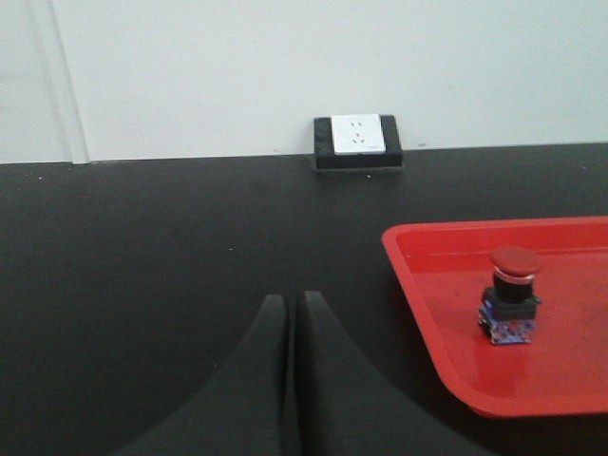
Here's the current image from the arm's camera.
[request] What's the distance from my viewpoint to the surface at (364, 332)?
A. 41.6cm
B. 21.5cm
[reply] A. 41.6cm
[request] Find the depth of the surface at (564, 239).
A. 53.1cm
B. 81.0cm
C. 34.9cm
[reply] A. 53.1cm
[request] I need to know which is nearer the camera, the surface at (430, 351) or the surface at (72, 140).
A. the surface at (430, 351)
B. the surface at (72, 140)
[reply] A. the surface at (430, 351)
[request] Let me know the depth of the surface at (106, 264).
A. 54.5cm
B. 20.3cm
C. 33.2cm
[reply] A. 54.5cm
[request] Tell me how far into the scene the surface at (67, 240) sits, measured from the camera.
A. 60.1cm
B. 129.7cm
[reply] A. 60.1cm
